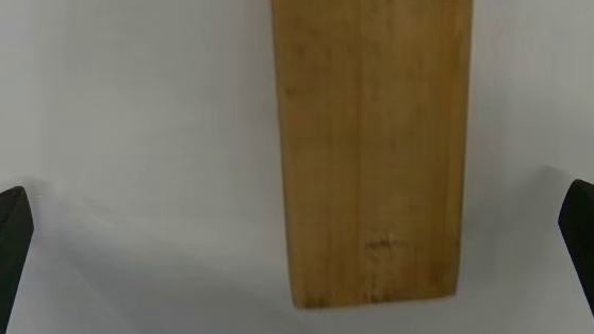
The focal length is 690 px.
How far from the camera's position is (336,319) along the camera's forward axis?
0.163m

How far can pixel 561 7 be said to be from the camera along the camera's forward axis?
0.477ft

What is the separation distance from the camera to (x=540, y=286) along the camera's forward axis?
167 millimetres

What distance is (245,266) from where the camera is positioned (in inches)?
6.09

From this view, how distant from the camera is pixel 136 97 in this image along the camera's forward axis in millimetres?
139

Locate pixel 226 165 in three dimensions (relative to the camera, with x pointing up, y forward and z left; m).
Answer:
(0.000, 0.146, 0.015)

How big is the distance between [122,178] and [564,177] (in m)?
0.097

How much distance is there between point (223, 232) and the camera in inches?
5.95

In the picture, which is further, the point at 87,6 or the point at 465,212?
the point at 465,212

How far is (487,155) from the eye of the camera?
0.505ft

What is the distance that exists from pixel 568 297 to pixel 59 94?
12.6cm

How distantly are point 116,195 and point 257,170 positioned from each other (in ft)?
0.100

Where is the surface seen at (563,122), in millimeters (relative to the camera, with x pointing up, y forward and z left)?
(9, 154, -56)

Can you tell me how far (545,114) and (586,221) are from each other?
3.3 centimetres

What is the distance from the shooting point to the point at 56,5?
0.132m

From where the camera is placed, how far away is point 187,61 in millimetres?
138

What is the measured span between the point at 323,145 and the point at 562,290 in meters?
0.080

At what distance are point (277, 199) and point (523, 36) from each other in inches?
2.35

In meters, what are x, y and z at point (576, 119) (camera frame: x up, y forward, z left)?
(0.010, 0.154, -0.059)

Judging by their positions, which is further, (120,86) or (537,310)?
(537,310)
